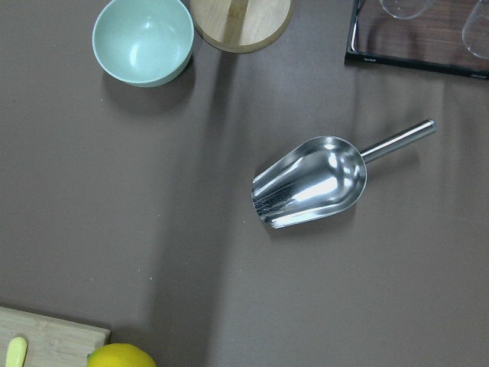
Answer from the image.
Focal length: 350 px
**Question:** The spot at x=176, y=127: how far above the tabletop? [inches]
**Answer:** 0.0 inches

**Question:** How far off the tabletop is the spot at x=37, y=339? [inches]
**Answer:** 0.6 inches

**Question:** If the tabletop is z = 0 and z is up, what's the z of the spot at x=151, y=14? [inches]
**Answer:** 1.0 inches

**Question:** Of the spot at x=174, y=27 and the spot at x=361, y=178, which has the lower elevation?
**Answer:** the spot at x=174, y=27

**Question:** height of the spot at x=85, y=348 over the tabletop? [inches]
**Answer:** 0.6 inches

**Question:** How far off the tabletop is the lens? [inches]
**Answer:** 18.6 inches

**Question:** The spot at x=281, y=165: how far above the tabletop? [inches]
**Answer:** 1.1 inches

